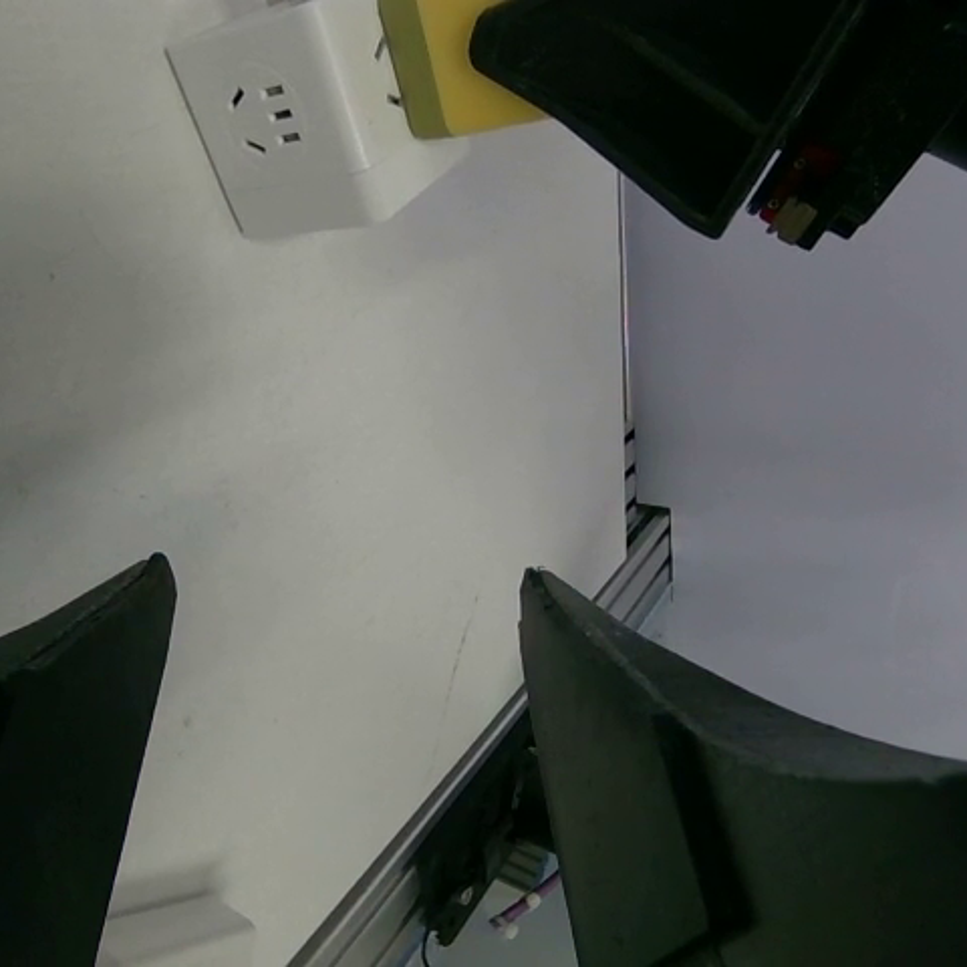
Question: Would the white cube socket adapter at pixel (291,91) have to move leftward in the picture to reach its centre?
Answer: No

Question: A pointer held at the yellow plug should indicate the white cube socket adapter. Which way in the image does it aim horizontally, left or right?
Answer: Left

